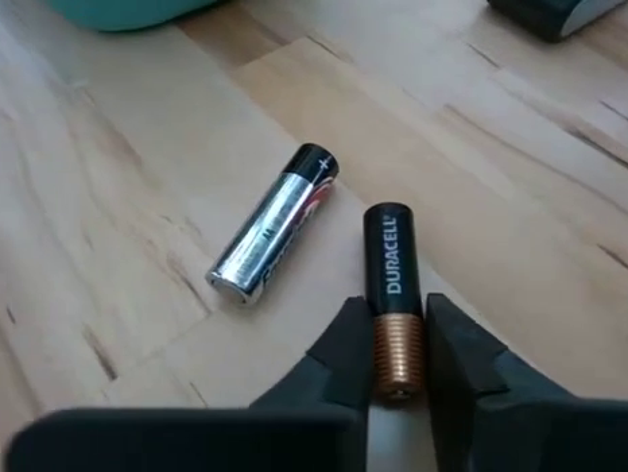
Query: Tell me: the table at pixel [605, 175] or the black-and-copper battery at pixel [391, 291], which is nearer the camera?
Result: The black-and-copper battery.
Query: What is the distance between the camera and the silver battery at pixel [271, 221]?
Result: 11.4 centimeters.
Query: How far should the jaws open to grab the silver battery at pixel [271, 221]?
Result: 1.2 centimeters.
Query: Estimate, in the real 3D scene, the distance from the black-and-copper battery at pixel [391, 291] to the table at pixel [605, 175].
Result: 9.8 centimeters.
